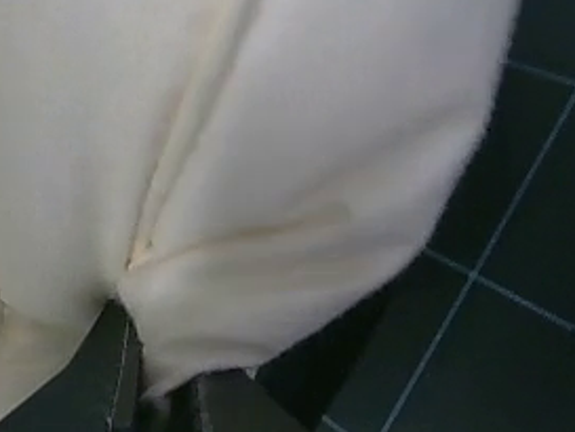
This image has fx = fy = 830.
**Please tell me the depth of the surface at x=306, y=258 as seen from the camera. Answer in millimetres.**
111

**Give the depth of the surface at x=68, y=304 relative to the camera. Answer in millimetres.**
122

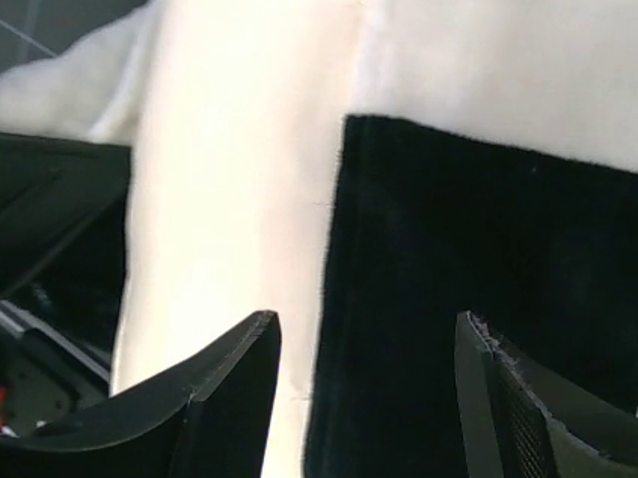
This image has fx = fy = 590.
**Please tell me the depth of the surface at x=548, y=205 as seen from the camera. Answer in millimetres.**
186

**Give the depth of the surface at x=566, y=144 relative to the camera. Answer in millimetres.**
181

